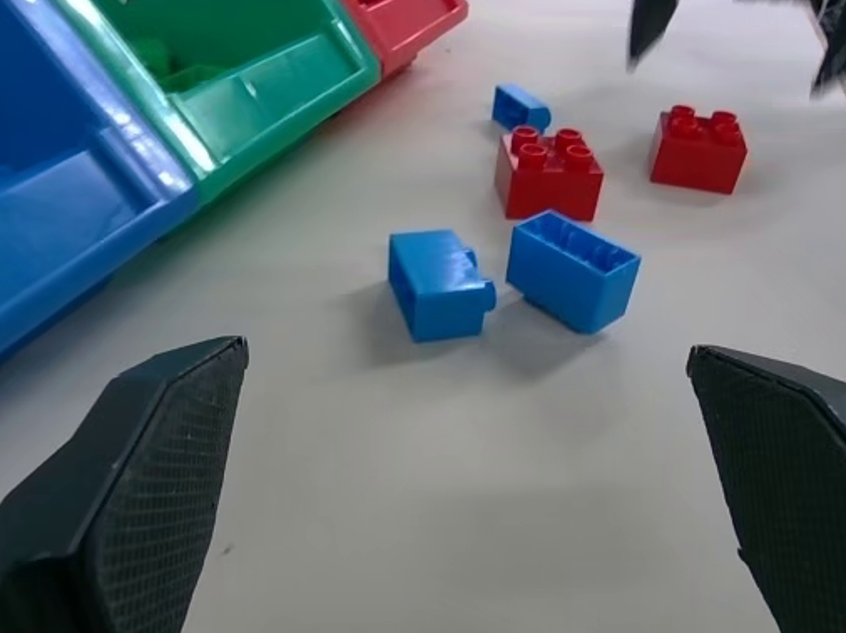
Someone faces the lens and wants the red block at (698, 152). Starting from the blue block at (567, 269), which way should they reach, their right or left? left
If the image were flipped vertically, which would be further left, the blue block at (567, 269) or the red block at (698, 152)? the blue block
